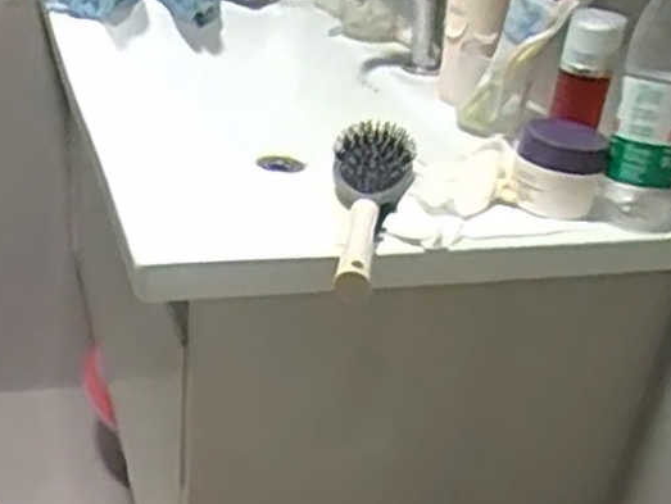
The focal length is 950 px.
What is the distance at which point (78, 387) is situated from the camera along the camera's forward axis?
1.661 meters

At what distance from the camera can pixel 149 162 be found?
4.659 feet

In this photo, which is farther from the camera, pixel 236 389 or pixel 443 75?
pixel 236 389

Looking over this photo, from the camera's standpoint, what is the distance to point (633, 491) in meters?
0.997

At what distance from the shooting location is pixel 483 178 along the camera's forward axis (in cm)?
86.2

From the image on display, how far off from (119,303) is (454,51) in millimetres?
814

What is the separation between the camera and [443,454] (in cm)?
117.6

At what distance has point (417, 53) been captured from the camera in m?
1.263

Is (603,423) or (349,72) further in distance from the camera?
(349,72)

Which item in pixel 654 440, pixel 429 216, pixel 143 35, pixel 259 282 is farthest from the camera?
pixel 143 35

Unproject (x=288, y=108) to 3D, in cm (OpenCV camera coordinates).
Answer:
(-6.5, -19.6, 131.6)

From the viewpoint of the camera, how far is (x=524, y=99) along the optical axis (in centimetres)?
100.7

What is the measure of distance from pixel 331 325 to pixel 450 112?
0.982 feet

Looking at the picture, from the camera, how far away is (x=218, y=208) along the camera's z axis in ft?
4.462

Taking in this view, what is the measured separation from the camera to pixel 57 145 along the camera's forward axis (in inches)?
62.67

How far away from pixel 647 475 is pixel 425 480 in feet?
1.029

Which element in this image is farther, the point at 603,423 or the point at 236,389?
the point at 236,389

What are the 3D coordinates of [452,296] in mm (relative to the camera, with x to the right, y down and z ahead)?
(126, 49, 1032)

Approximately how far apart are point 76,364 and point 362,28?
77.7 cm

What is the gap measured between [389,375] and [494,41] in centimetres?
40.8

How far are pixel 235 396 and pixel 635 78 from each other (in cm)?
72.0

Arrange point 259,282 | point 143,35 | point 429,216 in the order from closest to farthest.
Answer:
point 259,282 < point 429,216 < point 143,35

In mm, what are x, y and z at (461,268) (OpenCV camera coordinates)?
(101, 14, 769)
